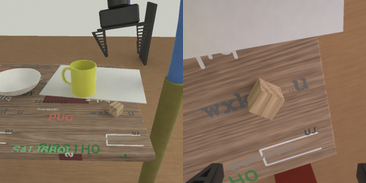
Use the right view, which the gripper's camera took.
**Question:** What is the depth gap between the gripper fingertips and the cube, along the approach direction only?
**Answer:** 5.6 inches

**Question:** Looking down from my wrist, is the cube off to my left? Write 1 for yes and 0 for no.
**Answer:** 1

